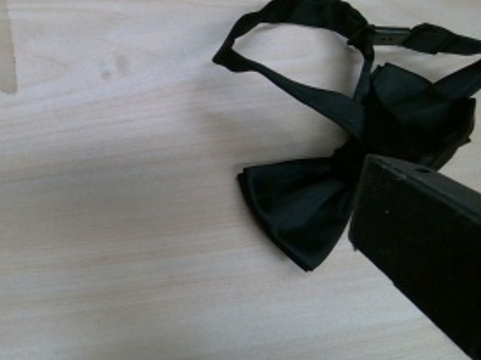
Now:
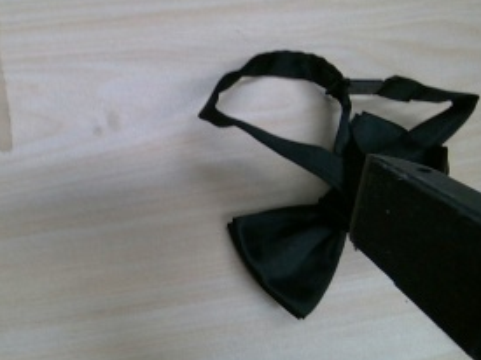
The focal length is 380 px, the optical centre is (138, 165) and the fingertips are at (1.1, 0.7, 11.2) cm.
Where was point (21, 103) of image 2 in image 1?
[27, 45]
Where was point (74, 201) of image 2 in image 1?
[80, 147]
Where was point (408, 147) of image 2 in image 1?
[432, 100]
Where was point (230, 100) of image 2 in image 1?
[246, 46]
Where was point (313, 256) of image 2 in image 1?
[325, 209]
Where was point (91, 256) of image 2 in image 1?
[96, 202]
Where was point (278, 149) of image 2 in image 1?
[298, 95]
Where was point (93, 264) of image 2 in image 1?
[98, 211]
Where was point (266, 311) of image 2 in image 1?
[274, 263]
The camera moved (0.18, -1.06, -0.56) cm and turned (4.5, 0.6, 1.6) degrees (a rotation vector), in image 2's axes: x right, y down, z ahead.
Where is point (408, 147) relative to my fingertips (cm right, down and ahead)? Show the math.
Same point in image 1: (432, 100)
Lens distortion: small
Without the rotation = (432, 100) rotated by (-4.5, -0.6, -1.6) degrees = (421, 123)
Shift in y = 123 − 147 = -24 px
Pixels from centre = 123 − 165 = -42 px
Depth = (focal length × move down − pixels from centre × move ahead) ÷ shift = (380 × (-1.06) − (-42) × (-0.56)) ÷ (-24) = (-402.8 − 23.52) ÷ (-24) = -426.32 ÷ (-24) = 17.8 cm
Right of the camera ≈ 12.8 cm
Down from the camera ≈ -0.8 cm
From the fingertips = (right, down, depth) − fingertips = (12.8, -0.8, 17.8) − (1.1, 0.7, 11.2) = (11.7, -1.5, 6.6) cm
Between the fingers? no
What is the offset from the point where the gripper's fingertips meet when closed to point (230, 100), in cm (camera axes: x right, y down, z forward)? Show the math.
Same point in image 1: (246, 46)
Lens distortion: small
Without the rotation = (246, 46) rotated by (-4.5, -0.6, -1.6) degrees = (237, 76)
Shift in y = 76 − 100 = -24 px
Pixels from centre = 76 − 165 = -89 px
Depth = (focal length × move down − pixels from centre × move ahead) ÷ shift = (380 × (-1.06) − (-89) × (-0.56)) ÷ (-24) = (-402.8 − 49.84) ÷ (-24) = -452.64 ÷ (-24) = 18.9 cm
Right of the camera = (x − centre x) × depth ÷ focal length = (230 − 138) × 18.9 ÷ 380 = 4.6 cm
Down from the camera = (y − centre y) × depth ÷ focal length = (100 − 165) × 18.9 ÷ 380 = -3.2 cm
From the fingertips = (right, down, depth) − fingertips = (4.6, -3.2, 18.9) − (1.1, 0.7, 11.2) = (3.5, -3.9, 7.7) cm
Between the fingers? no
